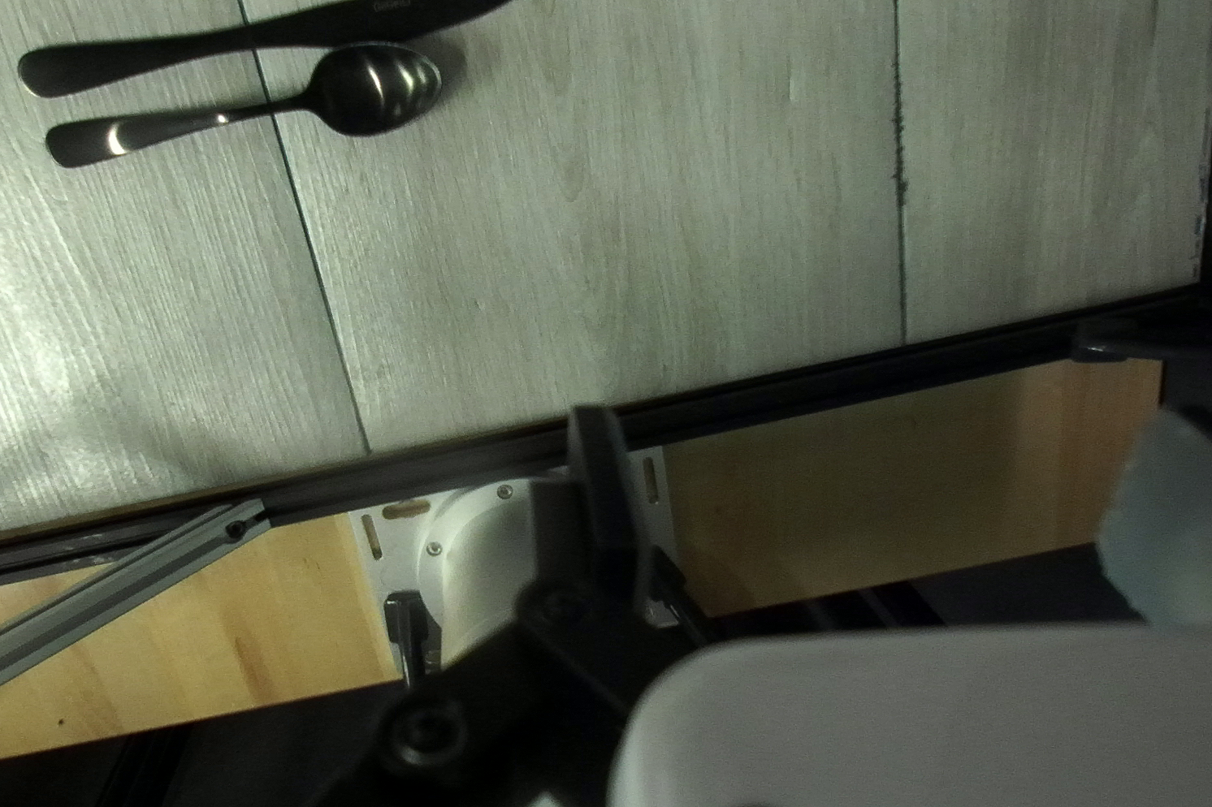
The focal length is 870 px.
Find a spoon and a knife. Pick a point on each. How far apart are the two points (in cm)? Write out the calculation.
Spoon: at (373, 89), depth: about 40.2 cm
Knife: at (70, 68), depth: about 41.1 cm
Difference across the image: about 14.5 cm
Depth difference = 41.1 - 40.2 = 0.9 cm
Total distance = sqrt(difference across the image^2 + depth difference^2) = sqrt(14.5^2 + 0.9^2) = 14.5 cm
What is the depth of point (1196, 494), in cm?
13.1
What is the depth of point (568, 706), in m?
0.102
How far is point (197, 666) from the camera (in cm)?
55.5
